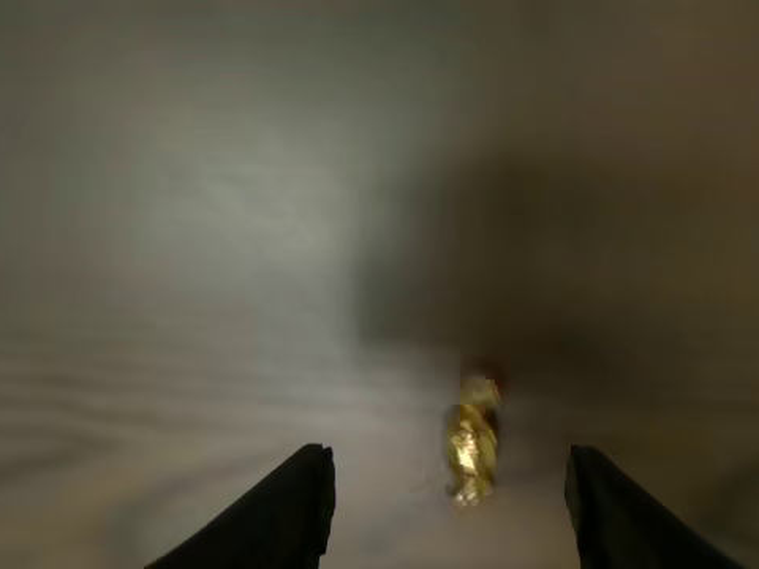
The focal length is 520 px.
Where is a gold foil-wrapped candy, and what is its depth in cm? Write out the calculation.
Location: (472, 424)
Endpoints: (469, 505), (476, 364)
Size in the image = sqrt((476 - 469)^2 + (505 - 364)^2) = 141 px
Real size: about 5.3 cm
Depth = focal length * real size / size in the image = 520 * 5.3 / 141 = 19.5 cm
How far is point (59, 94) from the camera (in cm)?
17.6
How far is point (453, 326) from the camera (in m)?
0.19
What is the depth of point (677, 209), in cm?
19.0
